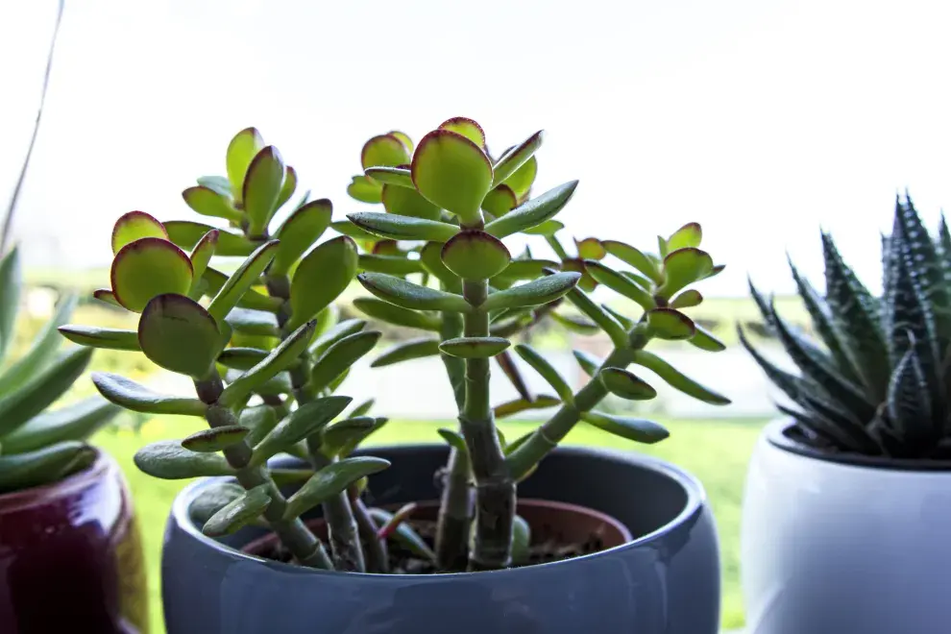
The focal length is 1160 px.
Measured from the camera, the plant stem @ 319,460 is 30.5 centimeters away.
Measured from the camera, the terracotta inner pot @ 529,510 is 36.4 centimeters away.
Measured from the camera, the surface at 861,313 is 37.3 centimeters away.
Measured from the camera, the surface at 910,219 is 36.8 centimeters away.
Measured from the camera, the surface at 152,336 is 23.7 centimeters away.
Measured from the camera, the surface at 636,349 is 30.0 centimeters away.
The estimated distance from the plant stem @ 319,460 to the terracotta inner pot @ 529,510 is 8.6 centimeters.
The distance of the surface at 152,336 from the surface at 861,313 is about 23.4 centimeters.
